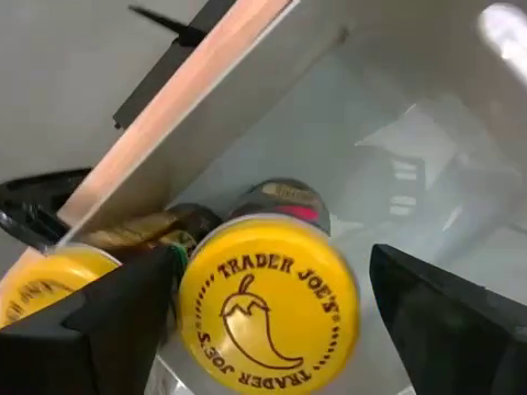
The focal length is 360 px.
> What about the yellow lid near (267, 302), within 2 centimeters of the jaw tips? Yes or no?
no
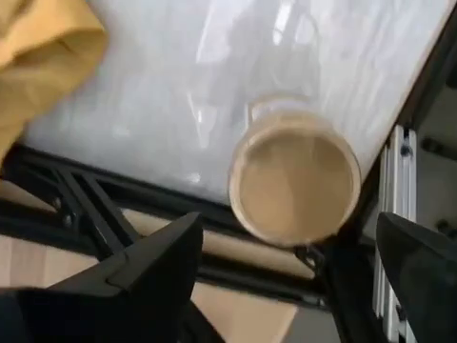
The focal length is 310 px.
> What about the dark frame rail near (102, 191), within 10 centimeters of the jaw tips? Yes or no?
no
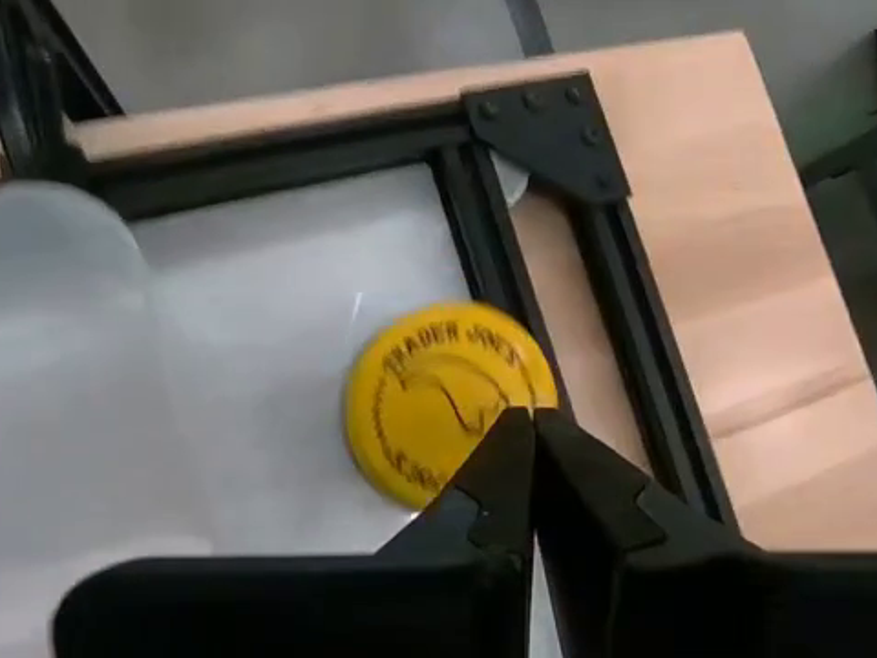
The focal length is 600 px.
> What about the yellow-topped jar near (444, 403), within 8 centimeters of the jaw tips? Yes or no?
no
